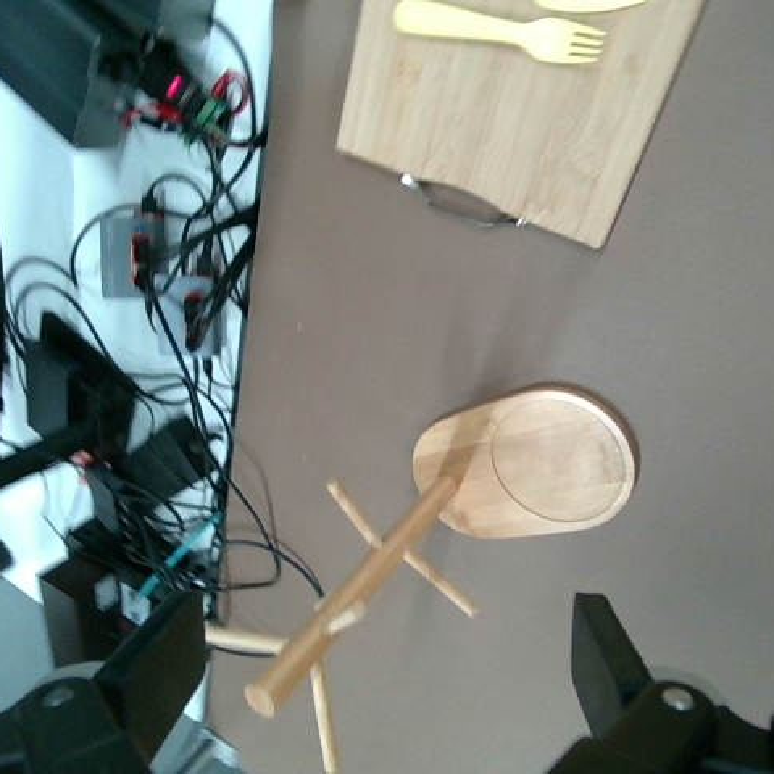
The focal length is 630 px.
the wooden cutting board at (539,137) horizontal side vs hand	Right
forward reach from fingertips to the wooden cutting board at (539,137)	31.1 cm
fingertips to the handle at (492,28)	42.3 cm
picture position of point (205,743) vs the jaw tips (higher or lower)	Lower
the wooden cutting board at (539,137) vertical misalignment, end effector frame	22.3 cm up
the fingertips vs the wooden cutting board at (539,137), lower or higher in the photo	Lower
